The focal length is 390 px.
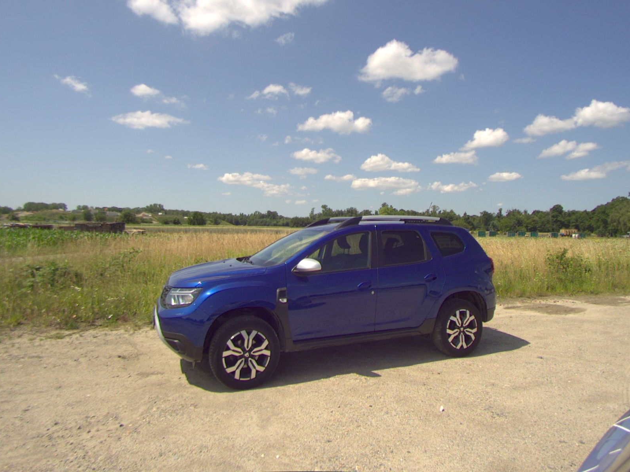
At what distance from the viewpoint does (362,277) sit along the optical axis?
14.1ft

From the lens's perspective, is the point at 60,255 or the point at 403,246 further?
the point at 60,255

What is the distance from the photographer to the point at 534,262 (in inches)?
430

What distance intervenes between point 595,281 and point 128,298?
1166 cm

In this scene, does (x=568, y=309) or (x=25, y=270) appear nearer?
(x=25, y=270)

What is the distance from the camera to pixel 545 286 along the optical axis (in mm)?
10114

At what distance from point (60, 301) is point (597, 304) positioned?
34.4ft

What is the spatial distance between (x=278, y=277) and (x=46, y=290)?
15.9 feet

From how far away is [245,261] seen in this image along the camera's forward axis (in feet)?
16.5

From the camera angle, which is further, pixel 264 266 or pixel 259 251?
pixel 259 251

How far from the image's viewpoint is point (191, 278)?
385cm

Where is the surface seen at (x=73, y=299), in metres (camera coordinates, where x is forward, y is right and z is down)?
(6.39, -3.97, 1.00)

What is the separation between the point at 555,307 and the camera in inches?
326

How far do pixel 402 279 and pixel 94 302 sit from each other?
503 centimetres

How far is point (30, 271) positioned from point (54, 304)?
1.88 m

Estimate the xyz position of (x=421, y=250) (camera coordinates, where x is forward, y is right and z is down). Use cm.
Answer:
(494, 134, 17)

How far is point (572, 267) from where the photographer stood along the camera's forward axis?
37.7 feet

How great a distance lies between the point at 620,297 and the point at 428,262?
7.92m

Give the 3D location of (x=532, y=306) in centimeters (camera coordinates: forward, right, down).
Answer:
(834, 460, 144)

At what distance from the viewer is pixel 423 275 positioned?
15.0 ft

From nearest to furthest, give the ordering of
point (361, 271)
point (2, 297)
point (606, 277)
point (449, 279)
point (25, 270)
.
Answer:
point (361, 271)
point (449, 279)
point (2, 297)
point (25, 270)
point (606, 277)

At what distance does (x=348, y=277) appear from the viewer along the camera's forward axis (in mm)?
4222

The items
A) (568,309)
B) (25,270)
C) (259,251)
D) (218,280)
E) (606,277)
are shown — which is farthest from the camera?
(606,277)
